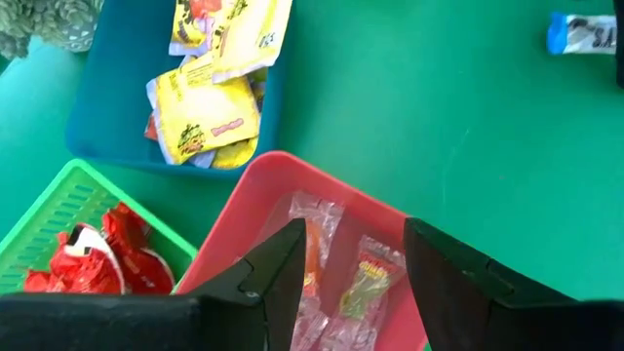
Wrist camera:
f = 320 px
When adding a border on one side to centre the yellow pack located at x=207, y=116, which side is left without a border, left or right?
right
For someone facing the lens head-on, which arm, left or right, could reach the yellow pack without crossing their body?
right
